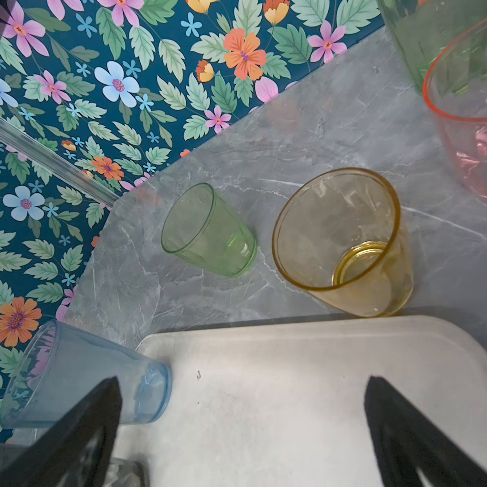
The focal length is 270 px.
Question: Which way does the tray @ (261, 421) have to go in the picture to reach the short green tumbler @ (205, 234)? Up or down?
A. up
B. down
Answer: A

Question: The short amber tumbler @ (340, 246): which way does the tray @ (261, 421) have to move to get there, right or left?
A. right
B. left
Answer: A

Question: Toward the short green tumbler @ (205, 234), how far does the short amber tumbler @ (340, 246) need to go in each camera direction: left/right, up/down, forward/back?
A. 123 millimeters to the right, 10 millimeters up, 31 millimeters forward
B. 123 millimeters to the left, 10 millimeters up, 31 millimeters forward
Answer: B

